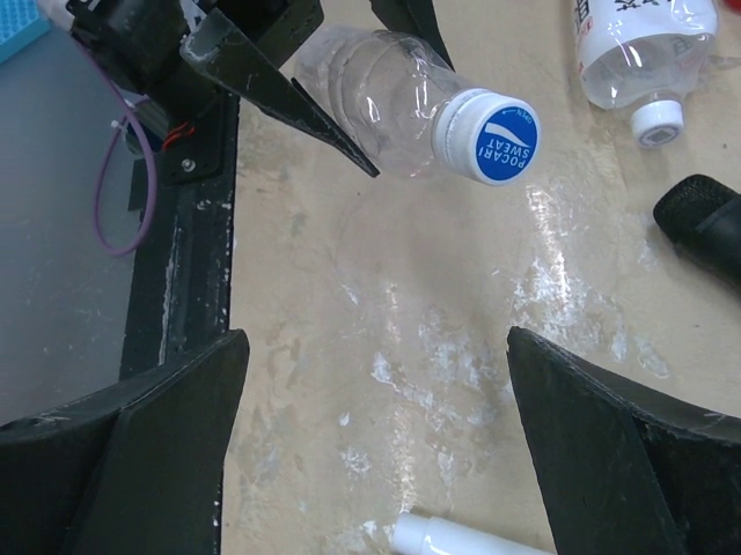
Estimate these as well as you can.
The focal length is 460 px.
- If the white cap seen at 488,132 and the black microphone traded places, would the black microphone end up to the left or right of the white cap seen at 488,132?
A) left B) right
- A
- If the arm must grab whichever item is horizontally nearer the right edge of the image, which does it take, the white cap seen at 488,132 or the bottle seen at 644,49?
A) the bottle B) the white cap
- A
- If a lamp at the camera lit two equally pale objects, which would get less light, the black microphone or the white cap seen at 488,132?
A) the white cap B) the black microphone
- B
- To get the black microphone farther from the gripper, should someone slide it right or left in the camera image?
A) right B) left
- A
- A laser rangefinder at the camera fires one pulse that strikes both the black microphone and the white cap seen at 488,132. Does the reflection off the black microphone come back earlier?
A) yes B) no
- B
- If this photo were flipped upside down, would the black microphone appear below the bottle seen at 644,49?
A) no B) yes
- A
